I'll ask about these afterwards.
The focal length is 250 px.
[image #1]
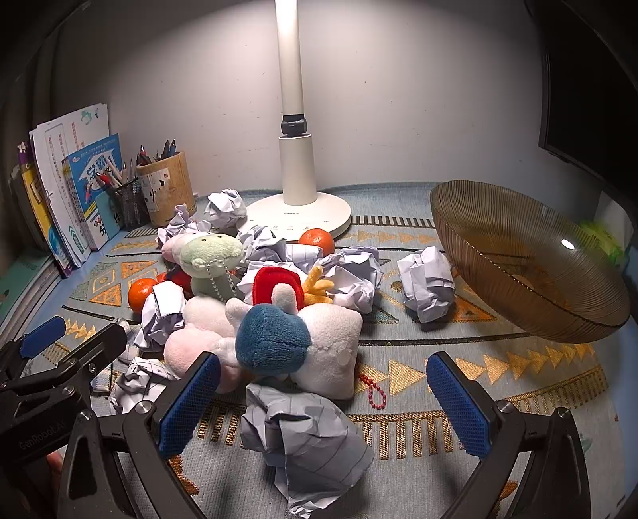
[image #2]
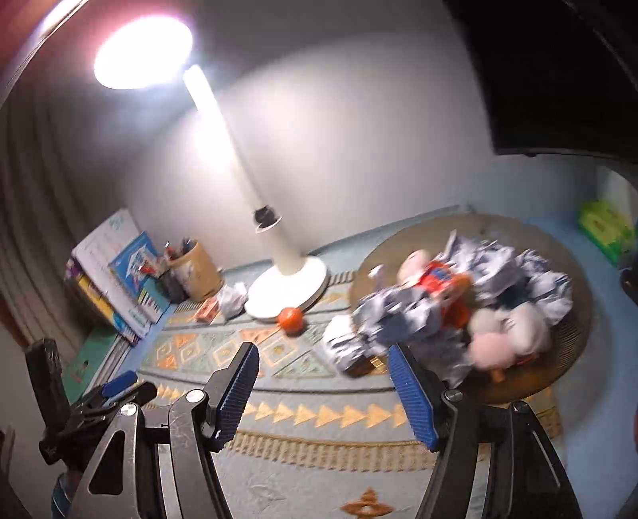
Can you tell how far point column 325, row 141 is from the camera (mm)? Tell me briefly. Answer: Close to 374 millimetres.
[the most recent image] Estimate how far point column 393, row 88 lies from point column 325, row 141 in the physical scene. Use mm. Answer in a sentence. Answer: The distance is about 153 millimetres.
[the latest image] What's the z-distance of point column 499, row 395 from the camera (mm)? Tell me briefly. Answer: 172 millimetres, roughly.
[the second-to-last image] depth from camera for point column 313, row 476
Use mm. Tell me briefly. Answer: Estimated at 73 millimetres.
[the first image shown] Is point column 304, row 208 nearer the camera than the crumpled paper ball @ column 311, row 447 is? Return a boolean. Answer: False
